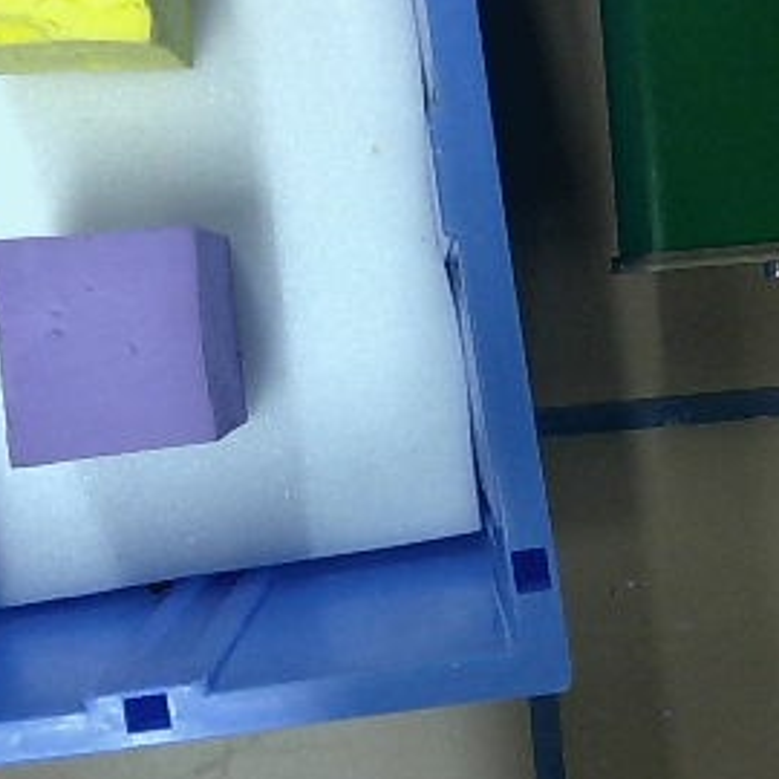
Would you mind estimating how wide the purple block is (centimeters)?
about 6.6cm
